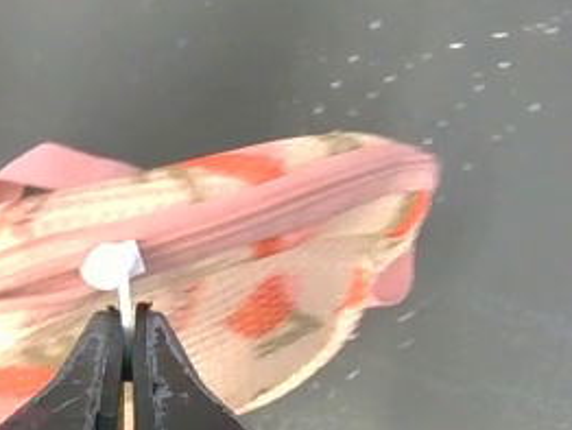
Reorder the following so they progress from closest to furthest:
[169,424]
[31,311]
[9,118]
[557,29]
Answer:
[169,424] < [31,311] < [557,29] < [9,118]

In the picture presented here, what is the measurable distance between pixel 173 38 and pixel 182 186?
212 mm

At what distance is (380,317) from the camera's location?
0.324m

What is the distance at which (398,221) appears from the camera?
193 millimetres

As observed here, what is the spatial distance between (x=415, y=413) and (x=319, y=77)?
0.131 m

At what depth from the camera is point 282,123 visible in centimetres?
33.9

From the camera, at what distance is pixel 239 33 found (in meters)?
0.347

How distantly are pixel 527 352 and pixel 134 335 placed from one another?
0.706ft

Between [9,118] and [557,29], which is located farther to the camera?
[9,118]

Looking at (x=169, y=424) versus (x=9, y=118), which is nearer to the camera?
(x=169, y=424)

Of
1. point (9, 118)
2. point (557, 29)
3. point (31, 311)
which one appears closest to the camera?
point (31, 311)

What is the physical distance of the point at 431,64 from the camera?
0.333 meters

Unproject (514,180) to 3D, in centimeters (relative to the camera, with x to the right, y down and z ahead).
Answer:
(8.0, -1.3, 32.3)

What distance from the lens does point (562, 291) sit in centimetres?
31.5

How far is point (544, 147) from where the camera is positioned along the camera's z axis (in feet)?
1.058

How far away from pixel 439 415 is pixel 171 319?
17.5 cm

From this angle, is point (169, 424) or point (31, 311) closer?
point (169, 424)

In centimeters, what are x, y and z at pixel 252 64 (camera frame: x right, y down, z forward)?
(-1.4, -6.0, 34.5)

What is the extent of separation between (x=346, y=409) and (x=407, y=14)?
0.495ft

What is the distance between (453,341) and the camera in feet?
1.045

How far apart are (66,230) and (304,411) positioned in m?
0.199

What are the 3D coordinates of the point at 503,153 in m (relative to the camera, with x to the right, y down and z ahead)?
(0.077, -0.022, 0.325)

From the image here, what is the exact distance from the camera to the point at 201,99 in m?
0.346
